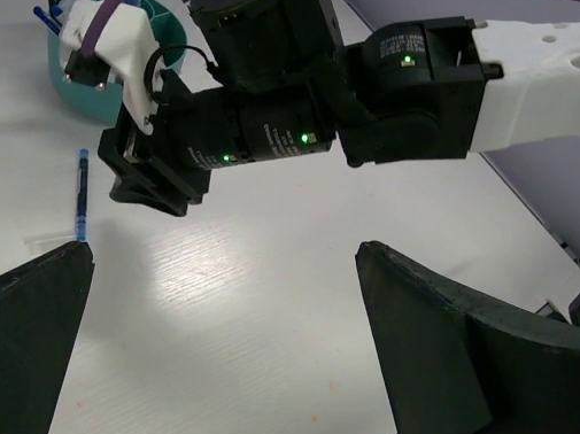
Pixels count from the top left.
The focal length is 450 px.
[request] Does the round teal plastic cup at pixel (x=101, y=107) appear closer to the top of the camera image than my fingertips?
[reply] Yep.
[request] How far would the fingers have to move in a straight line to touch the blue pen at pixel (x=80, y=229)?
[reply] The blue pen at pixel (x=80, y=229) is 32.0 cm away.
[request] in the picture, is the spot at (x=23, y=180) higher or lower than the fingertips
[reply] In the picture, the spot at (x=23, y=180) appears higher than the fingertips.
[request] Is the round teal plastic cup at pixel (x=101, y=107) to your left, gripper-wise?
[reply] Yep
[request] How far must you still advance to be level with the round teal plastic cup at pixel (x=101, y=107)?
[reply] That'd be 30.4 cm.
